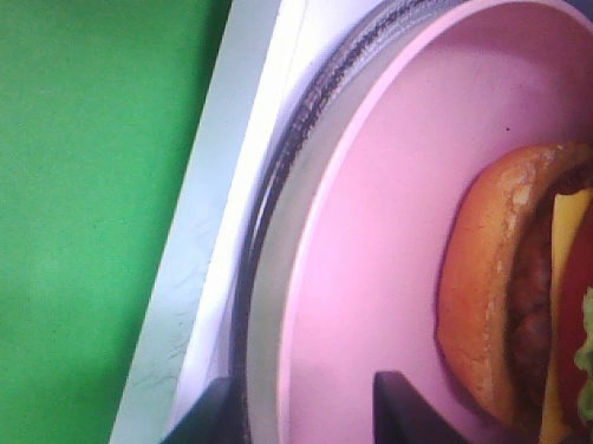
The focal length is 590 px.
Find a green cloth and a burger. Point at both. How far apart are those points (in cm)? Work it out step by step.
Green cloth: pixel (62, 105), depth ~ 16.7 cm
Burger: pixel (558, 309), depth ~ 17.2 cm
Gap in the image plane ~ 15.3 cm
Depth gap = 17.2 - 16.7 = 0.5 cm
Total distance = sqrt(gap in the image plane**2 + depth gap**2) = sqrt(15.3**2 + 0.5**2) = 15.3 cm
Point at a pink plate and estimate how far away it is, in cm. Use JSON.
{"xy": [474, 83], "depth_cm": 19.2}
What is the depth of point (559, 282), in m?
0.173
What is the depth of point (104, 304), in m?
0.185
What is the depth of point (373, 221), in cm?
18.2
